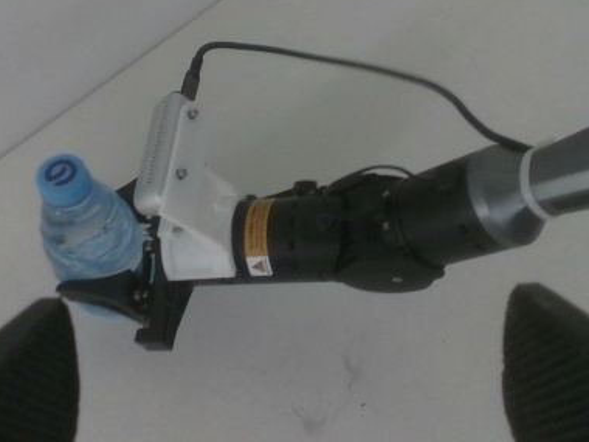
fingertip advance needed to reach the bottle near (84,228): 30 centimetres.
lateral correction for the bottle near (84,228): 12 centimetres to the left.
